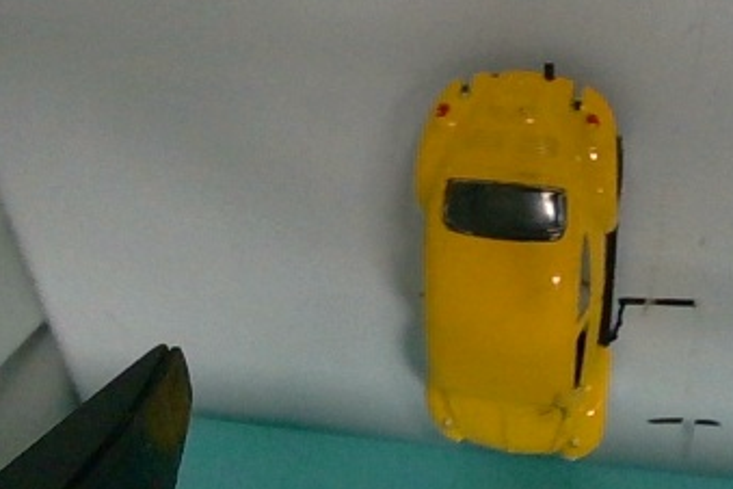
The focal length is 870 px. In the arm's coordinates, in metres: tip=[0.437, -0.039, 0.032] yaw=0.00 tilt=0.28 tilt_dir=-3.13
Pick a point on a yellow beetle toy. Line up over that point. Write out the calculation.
Yellow beetle toy: pixel (515, 267)
Where the gripper would land: (620, 31)
Gap right in the image ~ -0.013 m
Gap up in the image ~ -0.040 m
Image right, in the arm's axes = (cos(yaw), sin(yaw)) = (cos(0.00), sin(0.00)) = (1.000, 0.000)
Image up, in the arm's axes = (-sin(yaw), cos(yaw)) = (0.000, 1.000)
Move = gap right * image right + gap up * image up = -0.013 * (1.000, 0.000) + (-0.040) * (0.000, 1.000) = (-0.013, -0.040) m
Target = tip + move = (0.437, -0.039) + (-0.013, -0.040) = (0.424, -0.079) m
Length of the move = sqrt((-0.013)**2 + (-0.040)**2) = 0.042 m
Already lined up (within 0.02 m)? 0.042 >= 0.02, so no
